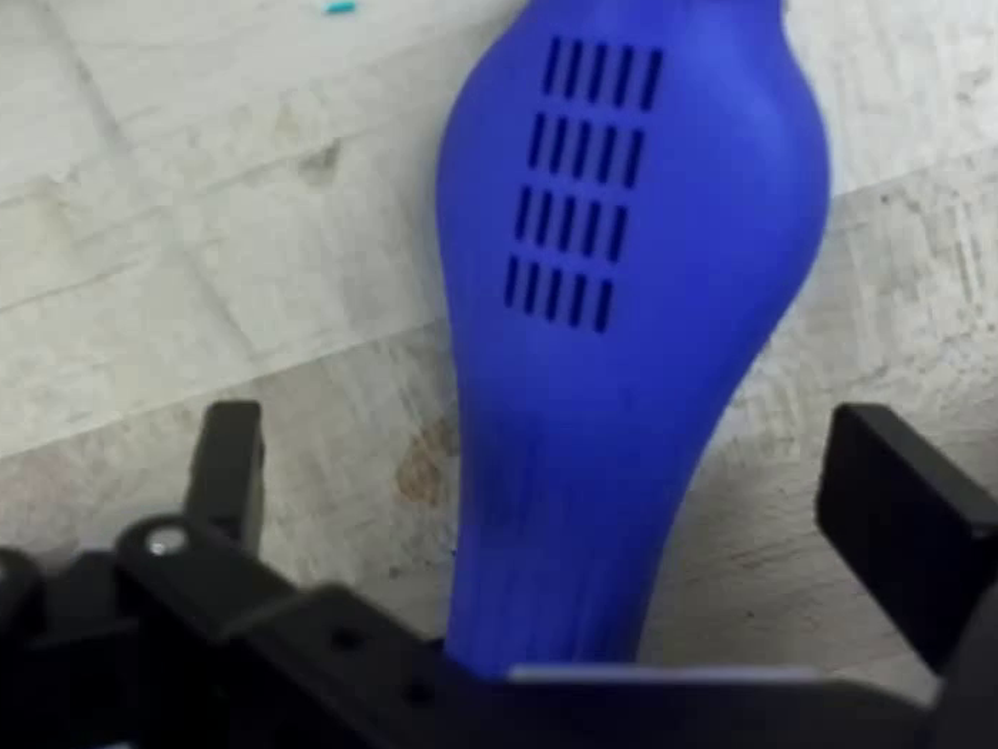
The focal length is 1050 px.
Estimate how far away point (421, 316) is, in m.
0.185
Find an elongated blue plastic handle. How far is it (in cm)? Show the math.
Pixel: (632, 161)
Endpoints: (448, 300), (796, 293)
Apparent span = sqrt((796 - 448)**2 + (300 - 293)**2) = 348 px
Actual span ~ 4.8 cm
Distance = focal length * actual span / apparent span = 1050 * 4.8 / 348 = 14.5 cm
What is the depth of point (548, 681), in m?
0.098
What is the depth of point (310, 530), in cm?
19.9
